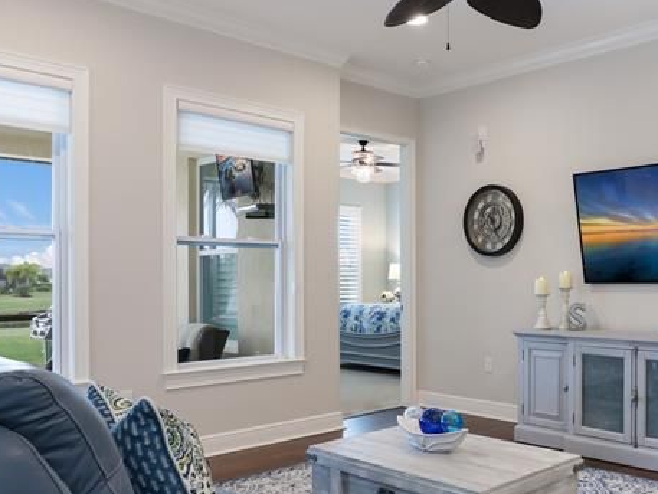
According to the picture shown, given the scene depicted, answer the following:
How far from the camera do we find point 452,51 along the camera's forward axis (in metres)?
5.24

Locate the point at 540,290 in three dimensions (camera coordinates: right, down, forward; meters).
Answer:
(1.53, 0.31, 4.82)

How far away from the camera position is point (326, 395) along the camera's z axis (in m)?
5.27

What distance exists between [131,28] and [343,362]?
5.52 m

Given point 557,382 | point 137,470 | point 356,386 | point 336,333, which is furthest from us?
point 356,386

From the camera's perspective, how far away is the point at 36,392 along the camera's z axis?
1.20 m

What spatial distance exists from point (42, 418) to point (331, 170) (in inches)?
169

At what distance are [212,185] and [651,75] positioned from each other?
3083 mm

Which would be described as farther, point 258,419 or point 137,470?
point 258,419

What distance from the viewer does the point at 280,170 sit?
207 inches

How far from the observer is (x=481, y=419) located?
5.43 m

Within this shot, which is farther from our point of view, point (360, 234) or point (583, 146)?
point (360, 234)

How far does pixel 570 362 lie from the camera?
4.35 metres

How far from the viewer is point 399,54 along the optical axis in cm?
536

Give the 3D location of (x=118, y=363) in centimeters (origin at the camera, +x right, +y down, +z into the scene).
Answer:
(-120, 70, 440)

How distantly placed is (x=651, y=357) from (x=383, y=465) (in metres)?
2.20

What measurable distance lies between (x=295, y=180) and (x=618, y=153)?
2.31 m

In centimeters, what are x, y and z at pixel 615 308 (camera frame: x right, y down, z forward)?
(203, 43, 465)

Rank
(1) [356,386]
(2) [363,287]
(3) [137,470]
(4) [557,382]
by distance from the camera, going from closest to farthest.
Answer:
(3) [137,470], (4) [557,382], (1) [356,386], (2) [363,287]

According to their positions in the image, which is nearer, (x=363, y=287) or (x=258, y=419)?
(x=258, y=419)

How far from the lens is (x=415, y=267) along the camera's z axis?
6217 mm

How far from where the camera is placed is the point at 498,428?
507 cm

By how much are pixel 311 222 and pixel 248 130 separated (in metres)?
0.77
